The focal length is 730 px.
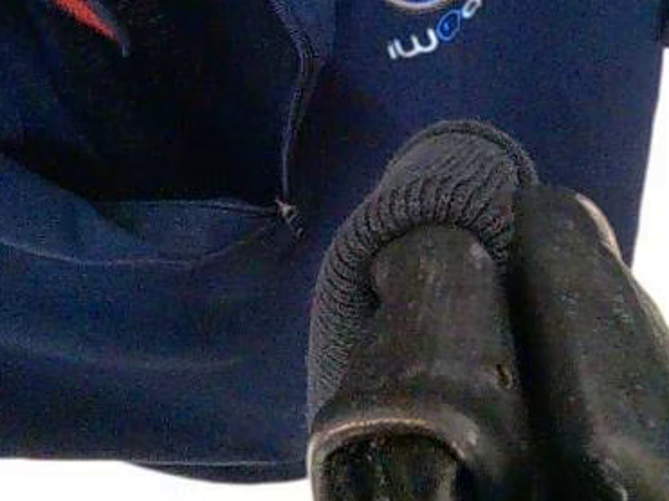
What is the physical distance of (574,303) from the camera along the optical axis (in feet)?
0.217

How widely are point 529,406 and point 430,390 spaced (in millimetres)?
11

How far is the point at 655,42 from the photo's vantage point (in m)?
0.311

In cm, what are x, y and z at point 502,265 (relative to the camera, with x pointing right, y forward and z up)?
(1.8, 7.6, -0.2)

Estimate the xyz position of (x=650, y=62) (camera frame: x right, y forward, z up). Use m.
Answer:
(0.144, 0.318, 0.085)

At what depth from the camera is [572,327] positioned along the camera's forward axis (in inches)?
2.54

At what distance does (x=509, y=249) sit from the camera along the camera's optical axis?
77mm

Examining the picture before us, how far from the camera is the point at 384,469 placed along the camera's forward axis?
0.058 meters

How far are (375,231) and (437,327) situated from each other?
17 mm

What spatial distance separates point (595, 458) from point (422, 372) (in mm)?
15

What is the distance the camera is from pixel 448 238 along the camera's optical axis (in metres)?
0.074

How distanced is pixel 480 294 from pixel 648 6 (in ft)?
0.907

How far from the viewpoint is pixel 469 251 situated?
72 millimetres

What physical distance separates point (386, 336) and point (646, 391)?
0.072 ft

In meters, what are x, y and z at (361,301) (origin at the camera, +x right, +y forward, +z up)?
(0.003, 0.081, -0.005)

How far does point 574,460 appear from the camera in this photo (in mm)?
59

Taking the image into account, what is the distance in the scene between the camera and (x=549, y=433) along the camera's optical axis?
2.43 inches
